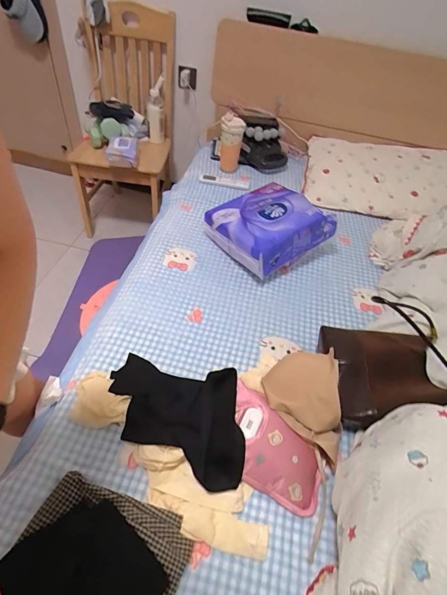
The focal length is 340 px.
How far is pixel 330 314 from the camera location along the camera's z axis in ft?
3.052

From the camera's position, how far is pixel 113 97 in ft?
4.881

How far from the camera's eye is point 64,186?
5.414ft

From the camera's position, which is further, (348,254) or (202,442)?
(348,254)

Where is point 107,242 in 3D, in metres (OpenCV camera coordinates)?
(-0.528, -0.248, 1.551)

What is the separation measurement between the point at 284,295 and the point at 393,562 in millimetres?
636

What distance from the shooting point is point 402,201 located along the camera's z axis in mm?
1211

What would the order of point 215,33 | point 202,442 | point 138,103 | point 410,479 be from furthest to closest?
1. point 138,103
2. point 215,33
3. point 202,442
4. point 410,479

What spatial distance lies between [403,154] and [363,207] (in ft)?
0.928

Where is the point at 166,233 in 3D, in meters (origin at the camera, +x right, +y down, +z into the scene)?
(-0.183, -0.207, 1.104)

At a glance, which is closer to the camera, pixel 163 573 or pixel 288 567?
pixel 163 573

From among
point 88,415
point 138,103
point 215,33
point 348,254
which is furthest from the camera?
point 138,103

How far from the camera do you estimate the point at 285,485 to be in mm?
614

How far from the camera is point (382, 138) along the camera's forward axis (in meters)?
1.326

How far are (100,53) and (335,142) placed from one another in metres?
1.039

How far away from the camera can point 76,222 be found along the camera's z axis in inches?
64.72

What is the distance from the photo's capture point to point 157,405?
0.659m

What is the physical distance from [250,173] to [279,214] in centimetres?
48.6

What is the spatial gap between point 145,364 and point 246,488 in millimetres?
324

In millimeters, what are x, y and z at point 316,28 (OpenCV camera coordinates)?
(310, -896, 1138)

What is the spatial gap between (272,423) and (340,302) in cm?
45.4

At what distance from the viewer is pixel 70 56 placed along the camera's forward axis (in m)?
1.455

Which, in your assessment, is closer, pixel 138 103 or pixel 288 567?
pixel 288 567
